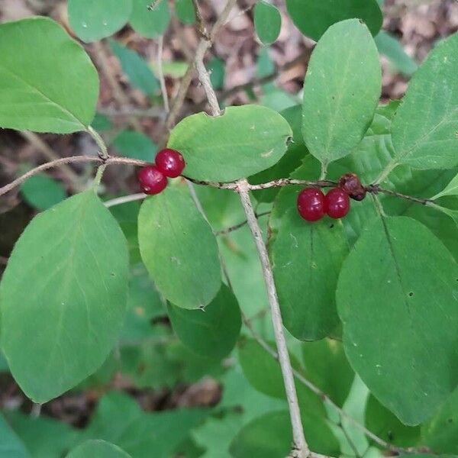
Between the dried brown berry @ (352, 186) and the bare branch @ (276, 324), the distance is 0.038 m.
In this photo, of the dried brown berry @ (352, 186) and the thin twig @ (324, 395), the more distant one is the thin twig.
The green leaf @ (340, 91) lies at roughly 0.198 m from the camera.
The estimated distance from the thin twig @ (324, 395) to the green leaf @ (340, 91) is 0.110 m.
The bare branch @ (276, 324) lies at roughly 0.209 m from the camera.
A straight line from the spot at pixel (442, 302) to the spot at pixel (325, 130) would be 0.049 m long.
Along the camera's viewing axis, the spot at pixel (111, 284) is 0.202 m out.
